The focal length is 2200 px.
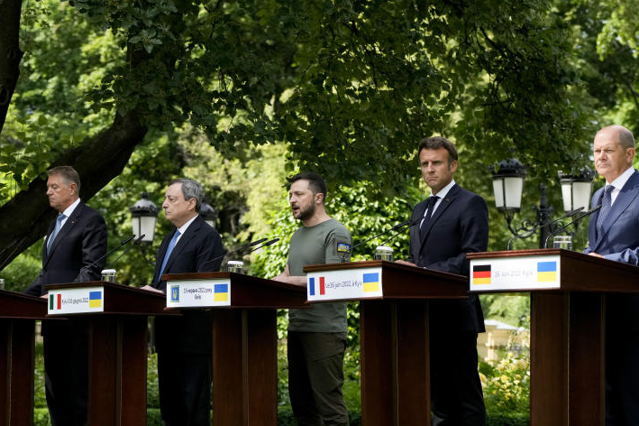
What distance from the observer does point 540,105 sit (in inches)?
1046

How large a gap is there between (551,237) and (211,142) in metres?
11.4

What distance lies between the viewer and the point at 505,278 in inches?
454

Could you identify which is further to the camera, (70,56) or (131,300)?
(70,56)

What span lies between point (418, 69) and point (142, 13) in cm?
753

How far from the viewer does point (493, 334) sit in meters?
73.3

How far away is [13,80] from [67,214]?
6.72 metres

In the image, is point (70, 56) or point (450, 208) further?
point (70, 56)

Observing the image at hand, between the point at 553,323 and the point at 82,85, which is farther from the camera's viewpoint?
the point at 82,85

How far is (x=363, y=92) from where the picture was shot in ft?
89.2

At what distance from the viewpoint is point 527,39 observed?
25.5m

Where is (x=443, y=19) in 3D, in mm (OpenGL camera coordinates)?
(1536, 2388, -27198)

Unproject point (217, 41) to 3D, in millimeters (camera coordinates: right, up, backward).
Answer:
(-1126, 1888, -24302)

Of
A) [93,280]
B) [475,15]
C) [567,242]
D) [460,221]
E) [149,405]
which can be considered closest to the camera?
[567,242]

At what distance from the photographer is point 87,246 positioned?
1735 centimetres

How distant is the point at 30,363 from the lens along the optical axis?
18555mm

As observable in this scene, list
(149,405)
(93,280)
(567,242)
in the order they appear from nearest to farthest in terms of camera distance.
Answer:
(567,242) → (93,280) → (149,405)

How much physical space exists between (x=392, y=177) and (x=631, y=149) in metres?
13.9

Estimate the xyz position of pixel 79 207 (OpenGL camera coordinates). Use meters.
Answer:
(-1.95, 0.05, -17.82)

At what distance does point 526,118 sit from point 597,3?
34.7 m

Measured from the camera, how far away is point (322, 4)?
2266cm

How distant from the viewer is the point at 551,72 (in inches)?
1032

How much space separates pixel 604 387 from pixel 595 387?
9 centimetres
